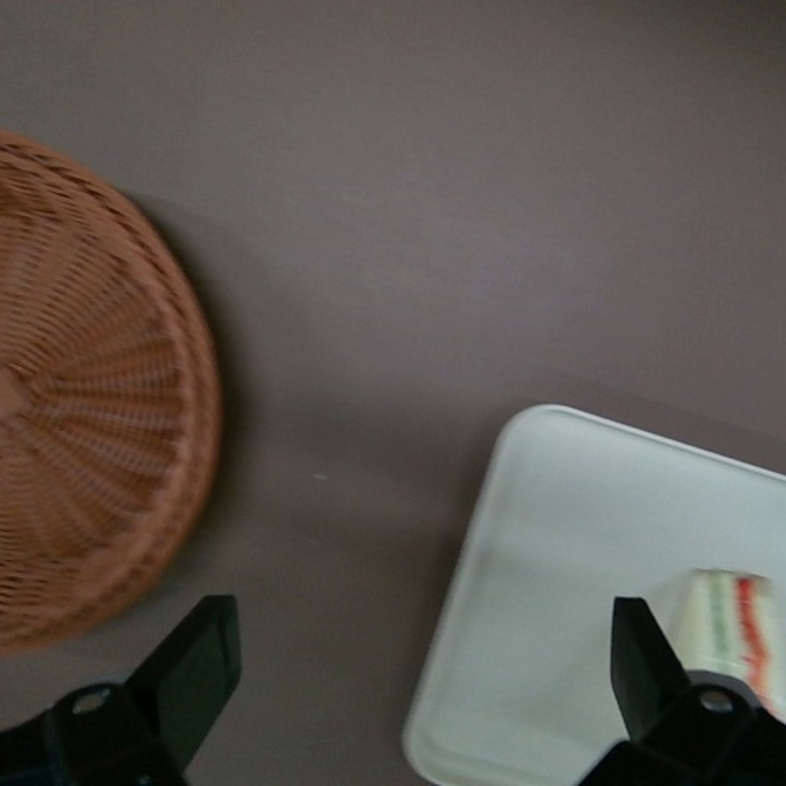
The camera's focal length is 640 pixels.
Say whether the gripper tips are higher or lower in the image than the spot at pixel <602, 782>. higher
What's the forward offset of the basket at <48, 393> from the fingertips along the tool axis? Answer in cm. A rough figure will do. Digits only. 23
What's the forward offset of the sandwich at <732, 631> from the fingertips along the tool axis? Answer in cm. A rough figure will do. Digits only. 20
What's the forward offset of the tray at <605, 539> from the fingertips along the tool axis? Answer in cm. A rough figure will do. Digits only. 24
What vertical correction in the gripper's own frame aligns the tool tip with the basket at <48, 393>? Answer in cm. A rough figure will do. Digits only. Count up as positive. 2
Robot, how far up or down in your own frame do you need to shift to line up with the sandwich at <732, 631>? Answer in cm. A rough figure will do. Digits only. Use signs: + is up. -12
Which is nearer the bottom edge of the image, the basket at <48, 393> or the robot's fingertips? the robot's fingertips
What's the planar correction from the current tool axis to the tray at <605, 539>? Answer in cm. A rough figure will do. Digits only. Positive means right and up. (10, -8)
